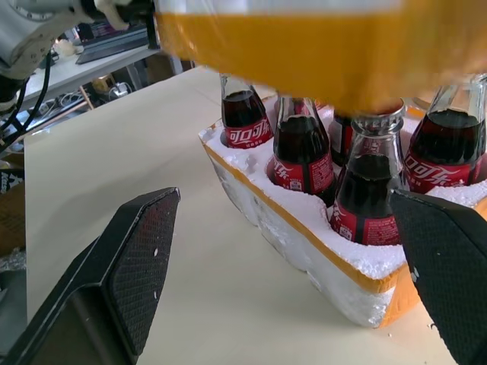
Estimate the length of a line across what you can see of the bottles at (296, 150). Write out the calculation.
Real size ≈ 4.5 cm
Edge pixels: (274, 149), (329, 152)
Size in the image = sqrt((329 - 274)^2 + (152 - 149)^2) = 55 px
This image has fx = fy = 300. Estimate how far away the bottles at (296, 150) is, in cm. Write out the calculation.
Distance from the camera = focal length * real size / size in the image = 300 * 4.5 / 55 = 24.5 cm
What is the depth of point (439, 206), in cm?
7.7
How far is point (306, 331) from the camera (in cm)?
24.9
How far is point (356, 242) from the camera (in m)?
0.20
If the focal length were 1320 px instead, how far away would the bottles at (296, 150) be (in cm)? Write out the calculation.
Distance from the camera = focal length * real size / size in the image = 1320 * 4.5 / 55 = 108.0 cm
